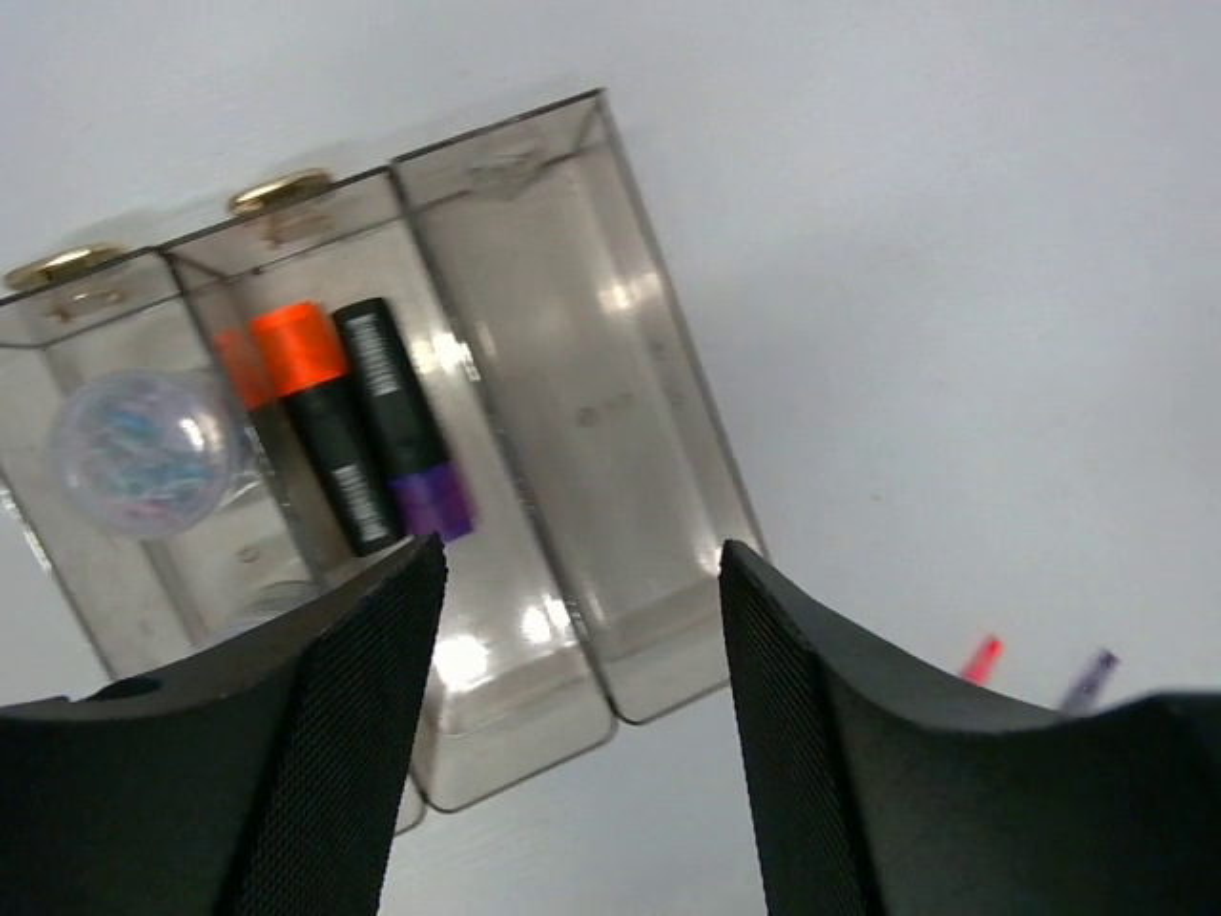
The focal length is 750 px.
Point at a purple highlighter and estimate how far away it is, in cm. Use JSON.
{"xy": [401, 420], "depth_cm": 30.4}
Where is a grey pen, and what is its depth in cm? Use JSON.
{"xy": [1088, 682], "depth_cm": 39.7}
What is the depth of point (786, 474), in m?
0.356
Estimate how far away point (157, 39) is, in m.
0.290
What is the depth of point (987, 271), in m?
0.363
